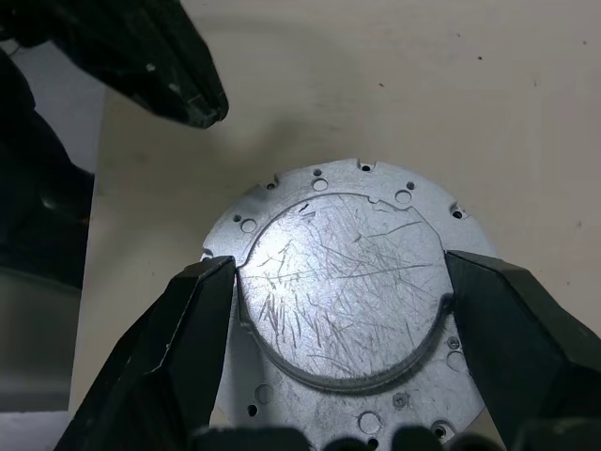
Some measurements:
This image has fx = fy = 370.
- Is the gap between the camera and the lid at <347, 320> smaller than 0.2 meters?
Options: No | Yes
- Yes
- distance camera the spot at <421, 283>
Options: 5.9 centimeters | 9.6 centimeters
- 9.6 centimeters
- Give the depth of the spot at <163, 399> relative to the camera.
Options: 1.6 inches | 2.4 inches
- 2.4 inches
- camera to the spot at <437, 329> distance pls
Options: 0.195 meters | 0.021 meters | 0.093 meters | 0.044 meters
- 0.093 meters
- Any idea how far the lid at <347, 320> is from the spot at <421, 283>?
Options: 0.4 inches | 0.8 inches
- 0.8 inches
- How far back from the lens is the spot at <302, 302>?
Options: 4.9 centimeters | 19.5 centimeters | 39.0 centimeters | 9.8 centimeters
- 9.8 centimeters
